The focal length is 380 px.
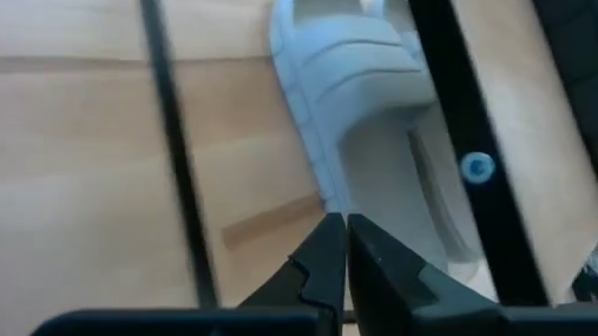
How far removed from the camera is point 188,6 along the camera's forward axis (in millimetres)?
235

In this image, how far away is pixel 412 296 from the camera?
0.199 ft

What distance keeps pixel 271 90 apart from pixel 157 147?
98 millimetres

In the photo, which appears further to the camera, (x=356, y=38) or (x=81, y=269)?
(x=356, y=38)

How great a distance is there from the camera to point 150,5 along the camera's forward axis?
0.216m

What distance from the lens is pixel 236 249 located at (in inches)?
8.20

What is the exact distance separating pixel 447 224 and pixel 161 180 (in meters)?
0.240

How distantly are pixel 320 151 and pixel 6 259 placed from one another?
0.173 metres

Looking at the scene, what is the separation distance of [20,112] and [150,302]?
0.314 ft

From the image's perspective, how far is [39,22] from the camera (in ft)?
0.567

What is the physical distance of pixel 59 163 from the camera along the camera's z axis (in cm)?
16.2

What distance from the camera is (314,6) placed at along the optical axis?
28.4 cm

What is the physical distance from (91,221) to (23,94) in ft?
0.194

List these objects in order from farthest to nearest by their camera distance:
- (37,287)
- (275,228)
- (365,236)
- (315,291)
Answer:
1. (275,228)
2. (37,287)
3. (365,236)
4. (315,291)

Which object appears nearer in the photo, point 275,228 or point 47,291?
point 47,291

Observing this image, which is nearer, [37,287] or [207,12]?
[37,287]

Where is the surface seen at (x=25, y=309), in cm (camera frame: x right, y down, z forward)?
(-9.9, 5.1, 14.1)

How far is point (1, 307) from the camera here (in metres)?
0.136

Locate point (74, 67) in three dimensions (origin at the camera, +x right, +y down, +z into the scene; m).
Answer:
(-0.103, -0.046, 0.178)

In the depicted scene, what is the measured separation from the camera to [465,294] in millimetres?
61

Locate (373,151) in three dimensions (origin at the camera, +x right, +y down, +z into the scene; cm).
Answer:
(5.4, -1.2, 27.5)

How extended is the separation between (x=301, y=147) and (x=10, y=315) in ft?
0.586

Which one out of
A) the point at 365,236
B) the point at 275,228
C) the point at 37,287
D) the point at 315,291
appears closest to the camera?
the point at 315,291
